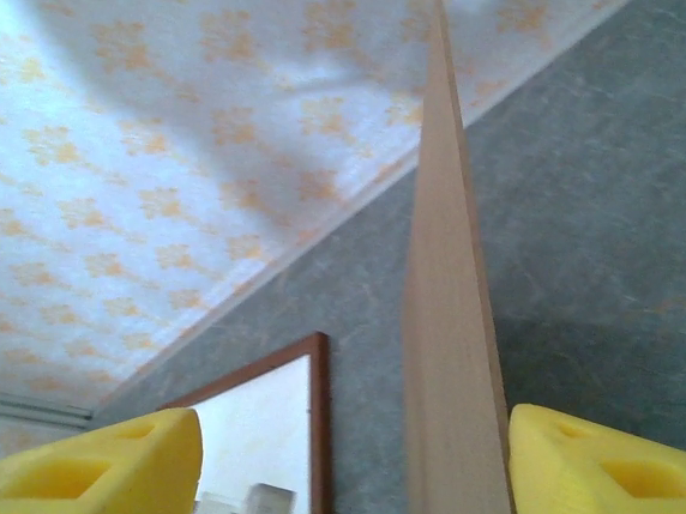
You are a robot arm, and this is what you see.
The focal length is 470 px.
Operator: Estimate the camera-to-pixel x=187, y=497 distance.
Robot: roughly 88 mm
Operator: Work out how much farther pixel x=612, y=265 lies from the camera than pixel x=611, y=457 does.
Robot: roughly 250 mm
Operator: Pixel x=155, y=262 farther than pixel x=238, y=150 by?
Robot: roughly 116 mm
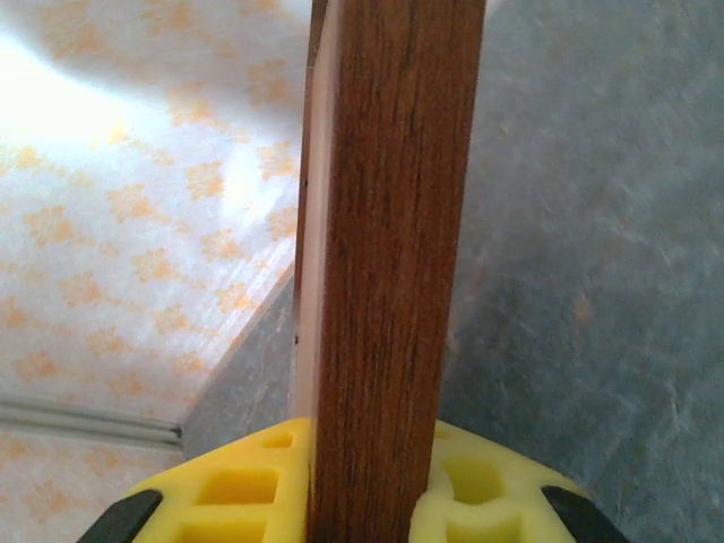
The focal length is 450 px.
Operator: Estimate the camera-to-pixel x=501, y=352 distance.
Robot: roughly 354 mm
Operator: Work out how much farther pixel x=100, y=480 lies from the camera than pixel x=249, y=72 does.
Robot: roughly 131 mm
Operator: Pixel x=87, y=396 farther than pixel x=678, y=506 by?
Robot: roughly 432 mm
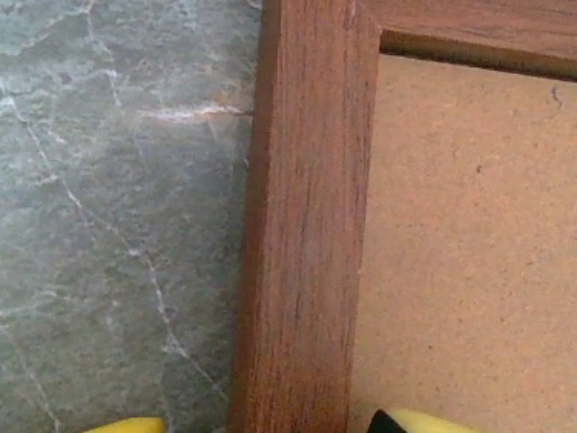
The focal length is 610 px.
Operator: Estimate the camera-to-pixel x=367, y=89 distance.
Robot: roughly 89 mm
